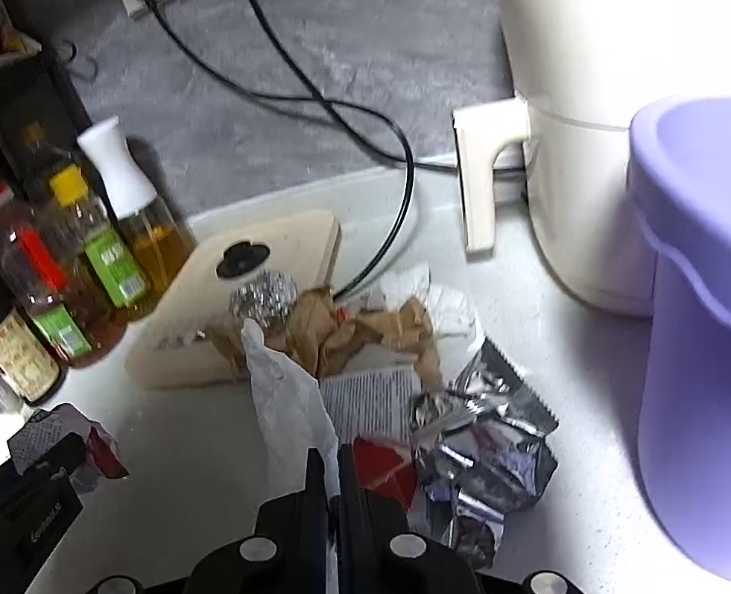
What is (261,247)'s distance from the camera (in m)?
0.44

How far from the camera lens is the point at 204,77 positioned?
41.7cm

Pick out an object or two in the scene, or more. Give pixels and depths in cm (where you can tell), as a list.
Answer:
- foil ball (264,296): 30.5 cm
- cream air fryer (597,53): 18.9 cm
- white tissue (283,402)
- crushed silver foil wrapper (481,462): 19.1 cm

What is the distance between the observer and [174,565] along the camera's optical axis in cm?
21.7

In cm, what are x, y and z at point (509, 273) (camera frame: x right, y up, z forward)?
(11.6, 2.0, 35.8)

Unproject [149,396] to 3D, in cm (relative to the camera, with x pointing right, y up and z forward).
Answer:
(-18.3, -8.3, 35.3)

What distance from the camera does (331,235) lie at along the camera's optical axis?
438mm

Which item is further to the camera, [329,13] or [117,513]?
[329,13]

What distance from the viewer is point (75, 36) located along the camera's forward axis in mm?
376

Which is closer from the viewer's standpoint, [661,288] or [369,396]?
[661,288]

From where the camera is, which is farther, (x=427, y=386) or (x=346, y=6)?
(x=346, y=6)

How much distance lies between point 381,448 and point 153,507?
0.16m

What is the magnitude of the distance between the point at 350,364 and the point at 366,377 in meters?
0.03

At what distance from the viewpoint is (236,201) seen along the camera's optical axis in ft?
1.66

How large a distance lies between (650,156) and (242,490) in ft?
0.88

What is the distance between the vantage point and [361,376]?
0.28 metres

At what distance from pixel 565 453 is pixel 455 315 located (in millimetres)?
139

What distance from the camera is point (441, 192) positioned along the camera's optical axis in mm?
464
